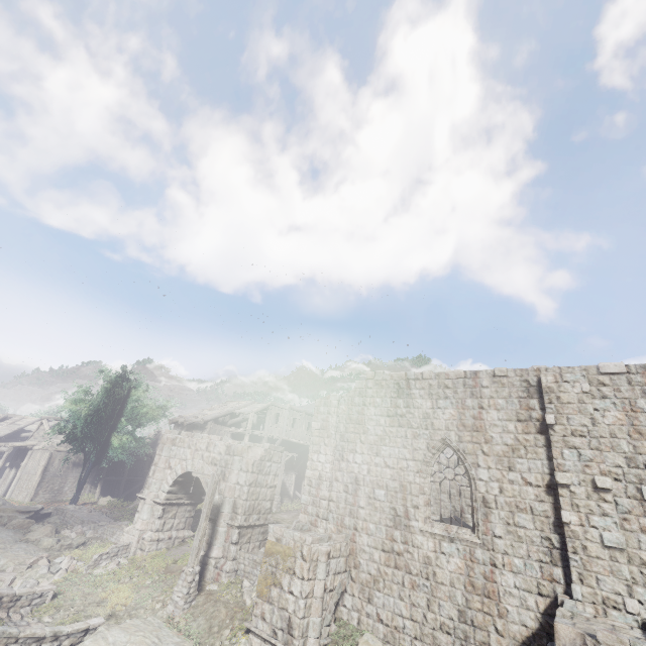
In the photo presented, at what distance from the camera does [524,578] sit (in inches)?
388

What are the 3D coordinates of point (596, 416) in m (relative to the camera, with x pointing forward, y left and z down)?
(10.52, -8.90, 3.04)

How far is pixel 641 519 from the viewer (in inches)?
357

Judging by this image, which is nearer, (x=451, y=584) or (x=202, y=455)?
(x=451, y=584)

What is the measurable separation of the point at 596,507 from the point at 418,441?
5593 mm

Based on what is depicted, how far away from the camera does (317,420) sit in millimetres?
15797

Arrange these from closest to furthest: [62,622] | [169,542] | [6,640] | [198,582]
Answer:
[6,640], [62,622], [198,582], [169,542]

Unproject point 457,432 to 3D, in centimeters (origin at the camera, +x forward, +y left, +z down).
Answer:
(1255, -523, 425)

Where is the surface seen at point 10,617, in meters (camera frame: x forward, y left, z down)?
(11.93, 11.54, 10.87)

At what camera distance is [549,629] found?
30.0 ft

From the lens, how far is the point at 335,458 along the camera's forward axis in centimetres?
1481

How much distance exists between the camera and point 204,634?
459 inches

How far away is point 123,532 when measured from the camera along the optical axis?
1811 centimetres

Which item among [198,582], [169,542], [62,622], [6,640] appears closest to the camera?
[6,640]

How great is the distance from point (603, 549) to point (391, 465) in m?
6.67

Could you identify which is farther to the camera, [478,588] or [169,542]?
[169,542]

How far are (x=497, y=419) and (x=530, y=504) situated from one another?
2.77m

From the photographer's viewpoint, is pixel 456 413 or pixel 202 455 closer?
pixel 456 413

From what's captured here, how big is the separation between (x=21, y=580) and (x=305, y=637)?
13941 mm

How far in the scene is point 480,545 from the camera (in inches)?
425

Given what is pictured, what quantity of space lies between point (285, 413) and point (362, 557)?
18610 millimetres

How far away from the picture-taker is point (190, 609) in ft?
41.8

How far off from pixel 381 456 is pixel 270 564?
18.9ft
